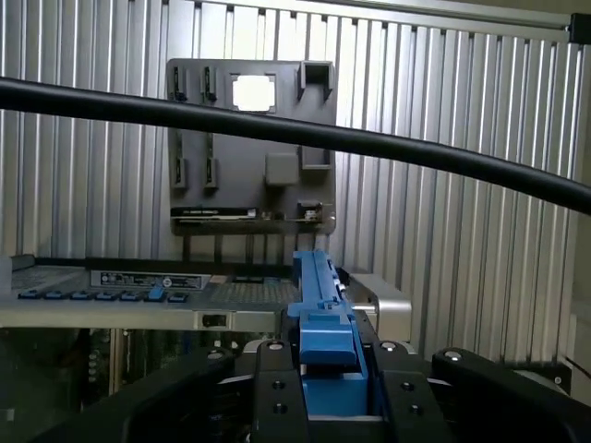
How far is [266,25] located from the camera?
45.2 centimetres

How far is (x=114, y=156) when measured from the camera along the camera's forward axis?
0.442m

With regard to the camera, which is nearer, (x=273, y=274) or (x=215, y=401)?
(x=215, y=401)

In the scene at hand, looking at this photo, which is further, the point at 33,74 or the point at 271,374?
the point at 33,74

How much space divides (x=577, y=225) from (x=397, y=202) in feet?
0.873

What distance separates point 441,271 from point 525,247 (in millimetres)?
127

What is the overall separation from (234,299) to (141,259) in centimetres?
16.7

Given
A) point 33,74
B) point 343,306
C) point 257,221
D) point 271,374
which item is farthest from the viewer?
point 33,74

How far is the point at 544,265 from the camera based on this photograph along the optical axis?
50.5 centimetres

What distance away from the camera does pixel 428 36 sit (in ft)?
1.567

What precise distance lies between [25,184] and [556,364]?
0.748 metres

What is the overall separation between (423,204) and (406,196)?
1.01 inches

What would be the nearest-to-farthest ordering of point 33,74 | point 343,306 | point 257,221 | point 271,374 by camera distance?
point 271,374 → point 343,306 → point 257,221 → point 33,74

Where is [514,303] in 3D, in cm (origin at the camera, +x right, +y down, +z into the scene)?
(30.7, 10.9, 50.3)

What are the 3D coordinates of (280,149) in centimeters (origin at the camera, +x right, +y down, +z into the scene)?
(-1.9, -9.3, 45.0)

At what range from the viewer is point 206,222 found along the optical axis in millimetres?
384

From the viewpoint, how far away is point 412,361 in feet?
0.353

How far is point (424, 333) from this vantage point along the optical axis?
492mm

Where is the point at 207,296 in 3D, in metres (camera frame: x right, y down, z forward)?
(-0.083, 0.068, 0.344)

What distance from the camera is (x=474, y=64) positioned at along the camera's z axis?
48.4 cm

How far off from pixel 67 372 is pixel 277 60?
440 millimetres

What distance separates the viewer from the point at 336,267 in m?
0.477

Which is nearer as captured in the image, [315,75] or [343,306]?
[343,306]
